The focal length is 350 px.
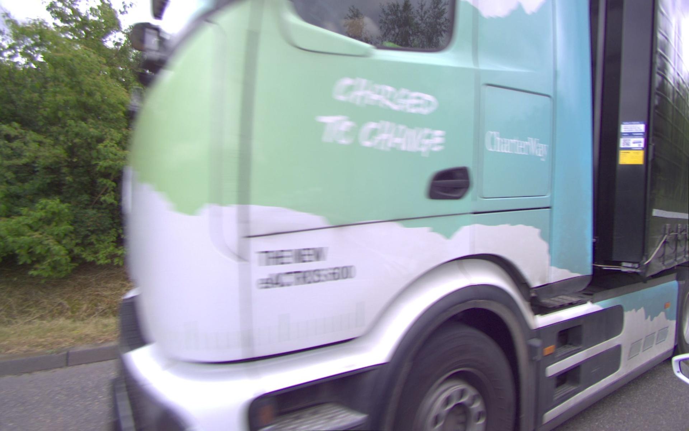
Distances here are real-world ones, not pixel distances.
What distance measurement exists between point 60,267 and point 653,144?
23.8 feet

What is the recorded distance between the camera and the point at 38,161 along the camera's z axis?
484cm

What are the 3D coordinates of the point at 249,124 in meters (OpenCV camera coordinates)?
(-0.86, -0.79, 3.13)

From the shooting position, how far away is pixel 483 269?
6.05 ft

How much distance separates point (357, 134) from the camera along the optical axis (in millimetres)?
1612

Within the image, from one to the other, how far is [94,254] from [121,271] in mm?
543

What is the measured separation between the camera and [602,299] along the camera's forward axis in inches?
115

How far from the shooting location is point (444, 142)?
5.44 feet

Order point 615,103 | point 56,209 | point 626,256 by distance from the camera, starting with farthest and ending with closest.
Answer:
point 56,209 > point 626,256 > point 615,103

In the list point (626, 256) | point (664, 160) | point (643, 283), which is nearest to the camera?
point (626, 256)

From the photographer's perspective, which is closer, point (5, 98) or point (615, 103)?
point (615, 103)

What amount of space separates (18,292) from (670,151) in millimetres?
7795

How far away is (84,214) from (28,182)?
90 cm

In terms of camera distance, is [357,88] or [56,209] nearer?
[357,88]

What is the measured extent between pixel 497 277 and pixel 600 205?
4.29ft

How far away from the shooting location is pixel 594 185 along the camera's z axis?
98.1 inches

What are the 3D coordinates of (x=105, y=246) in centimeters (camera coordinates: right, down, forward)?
(-382, 44, 558)

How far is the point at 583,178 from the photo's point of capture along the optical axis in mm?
2412

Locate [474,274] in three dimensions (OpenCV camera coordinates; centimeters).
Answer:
(65, 28, 181)

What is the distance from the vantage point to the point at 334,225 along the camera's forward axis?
1.72m

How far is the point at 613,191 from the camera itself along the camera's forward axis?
2.70m

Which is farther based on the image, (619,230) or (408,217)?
(619,230)

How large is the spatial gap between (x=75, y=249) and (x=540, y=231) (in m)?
6.34
